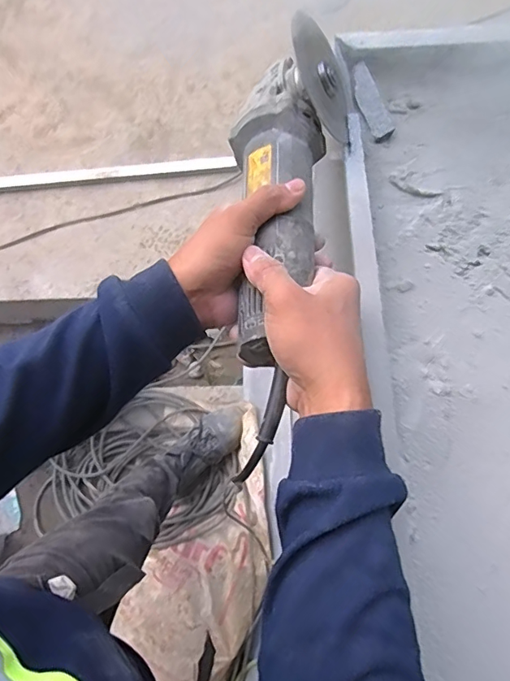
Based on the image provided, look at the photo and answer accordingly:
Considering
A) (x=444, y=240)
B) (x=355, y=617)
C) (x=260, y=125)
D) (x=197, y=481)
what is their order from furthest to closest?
(x=197, y=481) → (x=444, y=240) → (x=260, y=125) → (x=355, y=617)

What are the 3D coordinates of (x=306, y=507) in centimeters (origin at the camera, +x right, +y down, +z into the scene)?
(3.0, 9.7, 28.1)

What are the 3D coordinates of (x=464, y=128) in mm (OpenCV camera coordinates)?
(201, -203, 461)

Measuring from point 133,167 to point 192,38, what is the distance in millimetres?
663

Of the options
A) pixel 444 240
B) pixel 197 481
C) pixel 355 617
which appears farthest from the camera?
pixel 197 481

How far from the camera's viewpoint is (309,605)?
0.257m

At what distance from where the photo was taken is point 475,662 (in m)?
0.336

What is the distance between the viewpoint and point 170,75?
179.1 cm

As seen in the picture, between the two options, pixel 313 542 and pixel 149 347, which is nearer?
pixel 313 542

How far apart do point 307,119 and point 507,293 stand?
226 mm

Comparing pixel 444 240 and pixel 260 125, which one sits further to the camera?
pixel 444 240

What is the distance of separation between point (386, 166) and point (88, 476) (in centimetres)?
114.8

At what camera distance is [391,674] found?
23.6 cm

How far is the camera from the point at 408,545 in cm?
35.5

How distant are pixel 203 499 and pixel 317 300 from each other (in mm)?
1064

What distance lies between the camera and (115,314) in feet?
1.070

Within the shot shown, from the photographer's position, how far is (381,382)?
1.193 ft

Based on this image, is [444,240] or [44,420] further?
[444,240]

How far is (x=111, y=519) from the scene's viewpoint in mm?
756

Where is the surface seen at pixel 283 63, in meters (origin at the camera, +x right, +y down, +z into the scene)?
(0.024, -0.236, 0.410)

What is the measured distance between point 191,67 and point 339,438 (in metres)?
1.925

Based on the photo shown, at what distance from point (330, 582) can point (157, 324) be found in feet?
0.649

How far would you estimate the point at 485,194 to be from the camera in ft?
1.459
